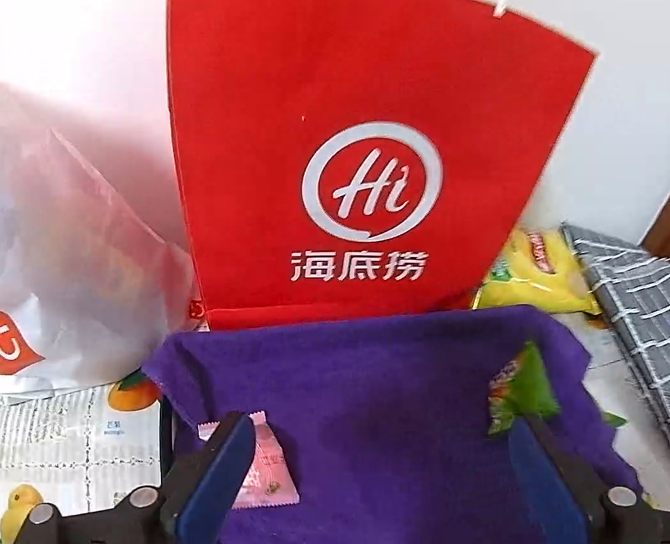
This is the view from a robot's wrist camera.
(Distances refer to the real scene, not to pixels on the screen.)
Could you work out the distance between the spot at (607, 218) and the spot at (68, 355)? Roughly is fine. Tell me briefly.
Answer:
Straight line: 65 cm.
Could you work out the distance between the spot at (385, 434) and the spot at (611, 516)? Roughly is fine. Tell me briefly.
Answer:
Straight line: 23 cm.
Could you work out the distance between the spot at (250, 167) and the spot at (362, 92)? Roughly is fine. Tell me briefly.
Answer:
Straight line: 7 cm.
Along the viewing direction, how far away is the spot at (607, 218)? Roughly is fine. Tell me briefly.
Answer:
48 cm or so.
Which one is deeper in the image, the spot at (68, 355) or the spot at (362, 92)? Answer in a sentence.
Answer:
The spot at (68, 355) is farther.
